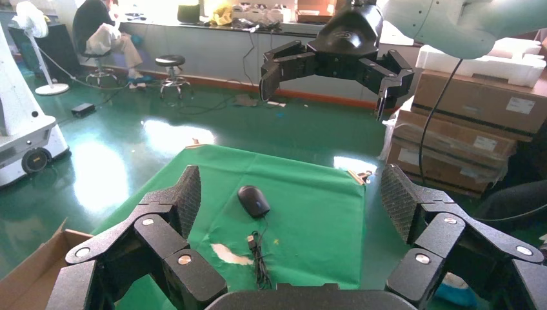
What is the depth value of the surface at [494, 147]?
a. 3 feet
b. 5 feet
b. 5 feet
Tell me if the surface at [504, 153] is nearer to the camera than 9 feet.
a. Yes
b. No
a. Yes
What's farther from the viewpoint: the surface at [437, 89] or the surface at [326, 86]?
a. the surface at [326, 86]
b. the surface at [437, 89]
a. the surface at [326, 86]
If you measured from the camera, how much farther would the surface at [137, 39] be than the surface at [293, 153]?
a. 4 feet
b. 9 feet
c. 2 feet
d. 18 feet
a. 4 feet
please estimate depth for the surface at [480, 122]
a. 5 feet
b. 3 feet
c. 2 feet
a. 5 feet
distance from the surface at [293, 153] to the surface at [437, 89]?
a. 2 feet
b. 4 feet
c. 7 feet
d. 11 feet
b. 4 feet
